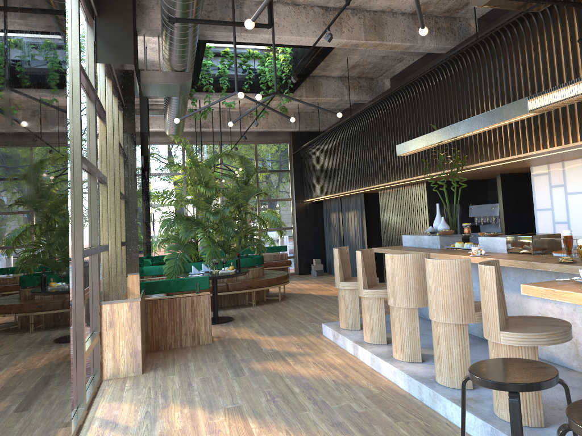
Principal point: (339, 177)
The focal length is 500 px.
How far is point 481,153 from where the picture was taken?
6229 millimetres

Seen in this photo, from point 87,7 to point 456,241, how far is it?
15.0 ft

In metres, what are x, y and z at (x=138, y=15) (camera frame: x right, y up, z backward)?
(-2.48, 2.01, -6.23)

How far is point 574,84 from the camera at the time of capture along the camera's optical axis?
3983mm

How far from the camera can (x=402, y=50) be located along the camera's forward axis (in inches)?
302

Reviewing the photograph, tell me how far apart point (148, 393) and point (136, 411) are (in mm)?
455

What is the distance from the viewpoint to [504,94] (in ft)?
19.1

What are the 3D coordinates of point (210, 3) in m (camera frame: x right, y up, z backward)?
(-1.67, 2.26, -6.54)

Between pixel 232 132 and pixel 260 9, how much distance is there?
11.3 metres

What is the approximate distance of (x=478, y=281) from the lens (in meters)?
5.31

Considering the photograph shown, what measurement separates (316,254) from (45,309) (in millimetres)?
13022

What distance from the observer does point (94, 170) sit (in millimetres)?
5051

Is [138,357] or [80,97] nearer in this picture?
[80,97]

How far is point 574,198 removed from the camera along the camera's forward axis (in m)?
6.15

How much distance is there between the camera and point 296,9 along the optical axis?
691cm

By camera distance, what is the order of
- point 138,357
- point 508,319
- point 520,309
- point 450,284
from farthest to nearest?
point 138,357 > point 520,309 > point 450,284 > point 508,319

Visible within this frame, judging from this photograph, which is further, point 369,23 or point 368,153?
point 368,153

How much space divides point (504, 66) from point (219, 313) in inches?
237

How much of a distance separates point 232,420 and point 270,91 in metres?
6.32

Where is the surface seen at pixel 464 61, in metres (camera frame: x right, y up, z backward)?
(1.59, 1.48, -6.41)

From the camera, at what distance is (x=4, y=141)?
39.0 inches

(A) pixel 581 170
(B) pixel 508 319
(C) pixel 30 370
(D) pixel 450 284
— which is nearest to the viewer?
(C) pixel 30 370

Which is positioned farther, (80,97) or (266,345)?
(266,345)
